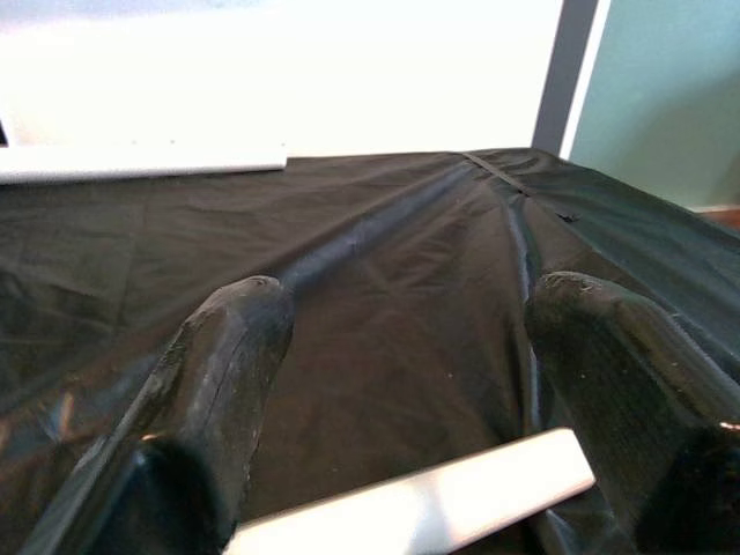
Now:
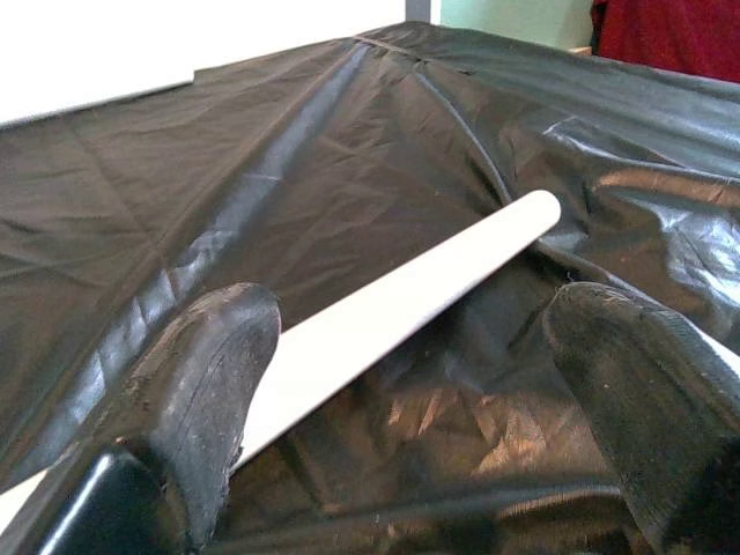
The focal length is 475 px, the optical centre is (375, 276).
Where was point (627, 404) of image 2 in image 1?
on the gripper
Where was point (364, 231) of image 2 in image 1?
[340, 402]
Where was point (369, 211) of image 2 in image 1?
[363, 372]
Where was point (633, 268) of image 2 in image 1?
out of view
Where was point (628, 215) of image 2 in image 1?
hidden
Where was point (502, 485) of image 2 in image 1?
out of view
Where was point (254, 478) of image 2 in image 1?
out of view
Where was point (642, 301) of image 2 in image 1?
on the gripper
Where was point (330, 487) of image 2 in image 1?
out of view
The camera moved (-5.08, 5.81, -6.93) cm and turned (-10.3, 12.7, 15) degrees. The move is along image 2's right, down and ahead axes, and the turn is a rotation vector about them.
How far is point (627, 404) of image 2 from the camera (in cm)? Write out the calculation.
Same point in image 1: it moves with the camera, so can't triangulate
Depth by eye: about 7.6 cm
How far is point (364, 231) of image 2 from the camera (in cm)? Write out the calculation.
Same point in image 1: (340, 402)
Lens distortion: small
With the camera's turn undone = (340, 402) rotated by (10.3, -12.7, -15) degrees = (258, 336)
Shift in x = 258 - 364 = -106 px
Pixels from centre = 258 - 375 = -117 px
Depth = (focal length * move right - pixels from centre * move ahead) / shift = (475 * (-5.08) - (-117) * (-6.93)) / (-106) = (-2413 - 810.81) / (-106) = -3223.81 / (-106) = 30.4 cm
